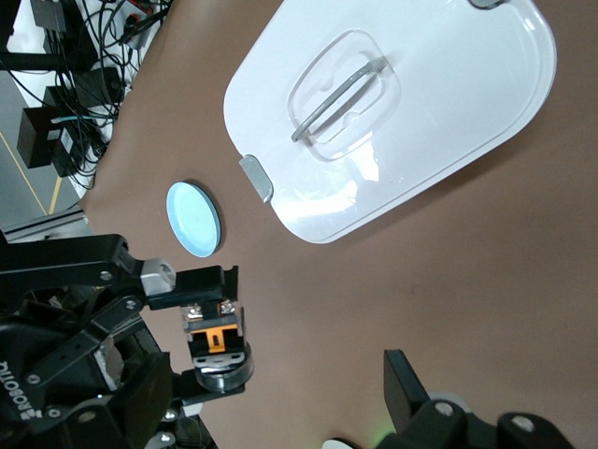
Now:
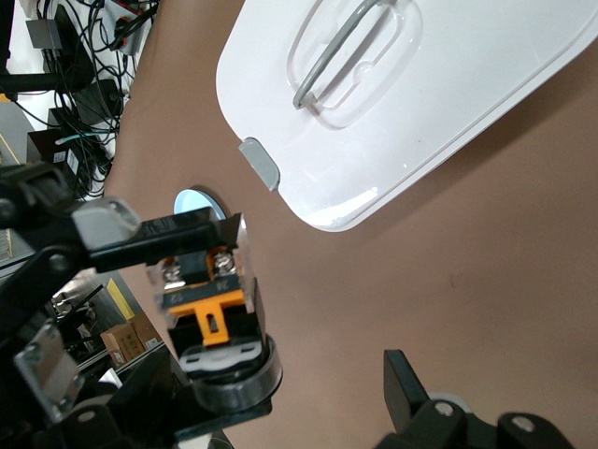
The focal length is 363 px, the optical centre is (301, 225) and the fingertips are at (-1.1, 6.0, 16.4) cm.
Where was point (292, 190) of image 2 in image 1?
[283, 204]
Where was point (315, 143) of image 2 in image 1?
[306, 169]
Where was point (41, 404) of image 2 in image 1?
[105, 379]
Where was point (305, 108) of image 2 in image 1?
[300, 141]
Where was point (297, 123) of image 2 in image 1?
[293, 151]
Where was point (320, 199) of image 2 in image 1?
[307, 216]
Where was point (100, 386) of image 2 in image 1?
[131, 367]
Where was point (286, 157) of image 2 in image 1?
[280, 177]
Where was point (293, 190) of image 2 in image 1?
[284, 204]
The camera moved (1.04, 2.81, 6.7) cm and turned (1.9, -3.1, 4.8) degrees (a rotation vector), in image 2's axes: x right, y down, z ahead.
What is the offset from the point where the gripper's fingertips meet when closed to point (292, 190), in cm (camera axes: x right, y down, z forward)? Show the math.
In image 1: (283, 204)
Lens distortion: small
With the camera's turn undone = (283, 204) rotated by (-1.9, 3.1, -4.8) degrees = (301, 217)
Parallax in y = 217 - 190 = 27 px
Pixels from centre = 217 - 225 = -8 px
Depth = (focal length × move down - pixels from centre × move ahead) / parallax = (363 × 2.81 - (-8) × 6.7) / 27 = (1020.03 - (-53.6)) / 27 = 1073.63 / 27 = 39.8 cm
Right of the camera = (x - centre x) × depth / focal length = (292 - 301) × 39.8 / 363 = -1.0 cm
Down from the camera = (y - centre y) × depth / focal length = (190 - 225) × 39.8 / 363 = -3.8 cm
From the fingertips = (right, down, depth) - fingertips = (-1.0, -3.8, 39.8) - (-1.1, 6.0, 16.4) = (0.1, -9.8, 23.4) cm
If I closed now, would that point be between the fingertips? no
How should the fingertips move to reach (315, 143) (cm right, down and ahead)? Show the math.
In image 1: (306, 169)
Lens distortion: small
With the camera's turn undone = (306, 169) rotated by (-1.9, 3.1, -4.8) degrees = (321, 180)
Parallax in y = 180 - 143 = 37 px
Pixels from centre = 180 - 225 = -45 px
Depth = (focal length × move down - pixels from centre × move ahead) / parallax = (363 × 2.81 - (-45) × 6.7) / 37 = (1020.03 - (-301.5)) / 37 = 1321.53 / 37 = 35.7 cm
Right of the camera = (x - centre x) × depth / focal length = (315 - 301) × 35.7 / 363 = 1.4 cm
Down from the camera = (y - centre y) × depth / focal length = (143 - 225) × 35.7 / 363 = -8.1 cm
From the fingertips = (right, down, depth) - fingertips = (1.4, -8.1, 35.7) - (-1.1, 6.0, 16.4) = (2.5, -14.1, 19.3) cm
If I closed now, would that point be between the fingertips? no
